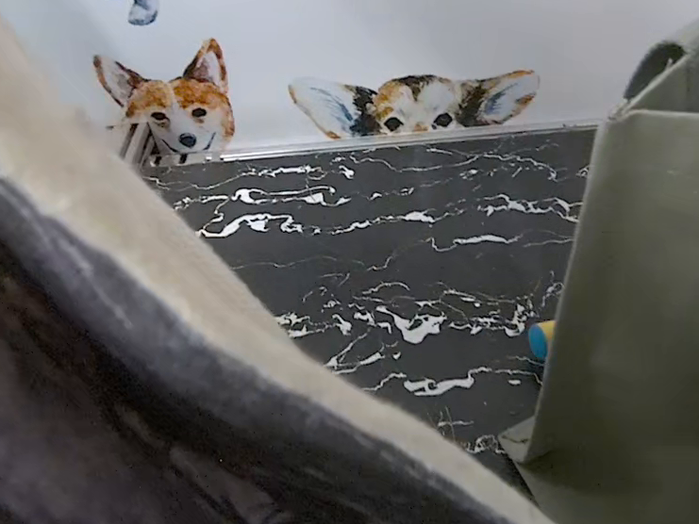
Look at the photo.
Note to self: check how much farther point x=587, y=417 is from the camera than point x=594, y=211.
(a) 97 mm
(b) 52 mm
a
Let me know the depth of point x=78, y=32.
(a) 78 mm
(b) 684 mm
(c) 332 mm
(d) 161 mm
b
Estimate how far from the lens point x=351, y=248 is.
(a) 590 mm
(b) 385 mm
a
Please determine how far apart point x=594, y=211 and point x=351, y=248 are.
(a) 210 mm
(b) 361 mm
b
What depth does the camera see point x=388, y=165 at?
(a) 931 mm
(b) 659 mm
b
